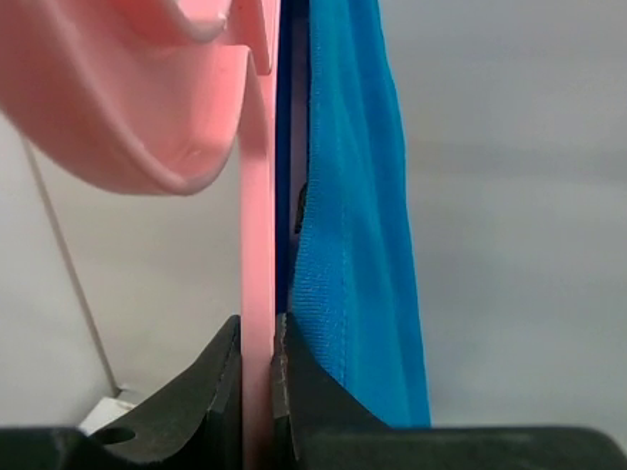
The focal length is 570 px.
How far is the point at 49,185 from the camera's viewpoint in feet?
2.026

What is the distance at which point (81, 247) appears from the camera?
0.655m

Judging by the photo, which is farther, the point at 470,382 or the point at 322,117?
the point at 470,382

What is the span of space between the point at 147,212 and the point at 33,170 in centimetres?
13.8

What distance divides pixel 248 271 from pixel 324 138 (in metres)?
0.041

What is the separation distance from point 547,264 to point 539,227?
0.038 meters

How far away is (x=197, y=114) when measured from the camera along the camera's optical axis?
0.087 meters

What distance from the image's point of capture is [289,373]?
100 mm

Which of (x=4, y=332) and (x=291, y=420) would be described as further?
(x=4, y=332)

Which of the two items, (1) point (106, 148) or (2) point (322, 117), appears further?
(2) point (322, 117)

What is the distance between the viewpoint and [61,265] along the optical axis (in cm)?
66.1

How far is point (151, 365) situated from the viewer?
2.414 feet

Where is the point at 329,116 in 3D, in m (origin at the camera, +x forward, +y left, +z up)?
(0.139, -0.004, 0.029)

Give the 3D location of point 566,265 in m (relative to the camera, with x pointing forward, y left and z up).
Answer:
(0.483, -0.212, -0.026)

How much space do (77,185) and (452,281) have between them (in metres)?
0.405

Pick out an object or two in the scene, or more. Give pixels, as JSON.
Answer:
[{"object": "hanger", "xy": [258, 194]}, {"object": "t-shirt", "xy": [352, 194]}]

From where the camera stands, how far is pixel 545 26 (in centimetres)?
39.0

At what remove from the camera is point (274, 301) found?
12.1 cm
